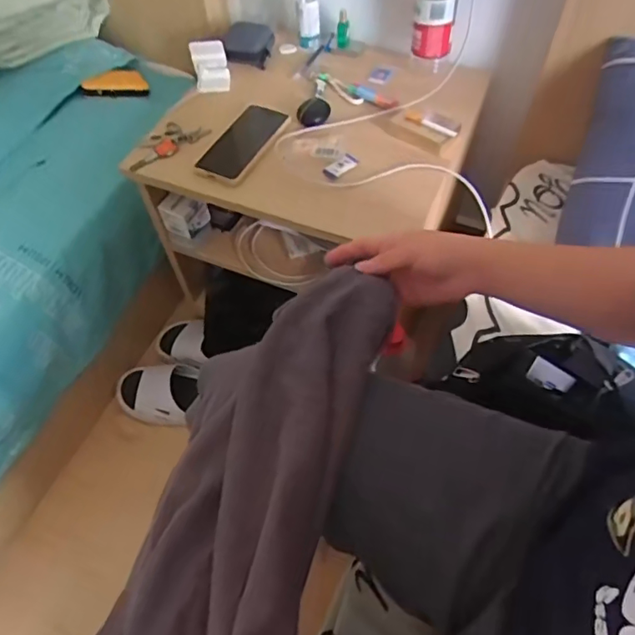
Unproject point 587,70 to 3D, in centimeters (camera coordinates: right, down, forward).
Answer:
(40.2, -36.9, 77.9)

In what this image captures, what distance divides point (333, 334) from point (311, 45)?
66.1 cm

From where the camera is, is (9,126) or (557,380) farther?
(9,126)

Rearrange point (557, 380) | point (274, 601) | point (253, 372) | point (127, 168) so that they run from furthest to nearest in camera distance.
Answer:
point (127, 168) → point (557, 380) → point (253, 372) → point (274, 601)

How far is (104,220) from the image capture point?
927 mm

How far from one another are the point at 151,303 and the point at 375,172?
56.4 cm

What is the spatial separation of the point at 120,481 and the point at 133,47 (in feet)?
2.879

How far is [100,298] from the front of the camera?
3.145 feet

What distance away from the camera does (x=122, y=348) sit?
106.6cm

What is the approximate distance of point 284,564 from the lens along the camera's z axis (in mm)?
368

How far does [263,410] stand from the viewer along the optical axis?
432 millimetres

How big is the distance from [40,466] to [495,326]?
2.707 feet

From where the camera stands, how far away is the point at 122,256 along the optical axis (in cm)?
97.6

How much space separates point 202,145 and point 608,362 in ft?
2.042

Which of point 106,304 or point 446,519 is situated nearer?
point 446,519

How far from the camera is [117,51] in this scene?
1.037 m

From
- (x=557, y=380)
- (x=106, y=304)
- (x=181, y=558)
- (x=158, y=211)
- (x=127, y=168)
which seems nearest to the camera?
(x=181, y=558)

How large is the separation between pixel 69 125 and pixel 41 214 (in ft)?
0.612

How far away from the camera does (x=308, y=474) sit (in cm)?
40.9

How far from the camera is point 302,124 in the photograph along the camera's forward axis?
0.796m

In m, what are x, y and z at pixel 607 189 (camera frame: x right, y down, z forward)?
(0.371, -0.163, 0.668)

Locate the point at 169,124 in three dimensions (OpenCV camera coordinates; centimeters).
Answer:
(-23.1, -30.2, 81.6)
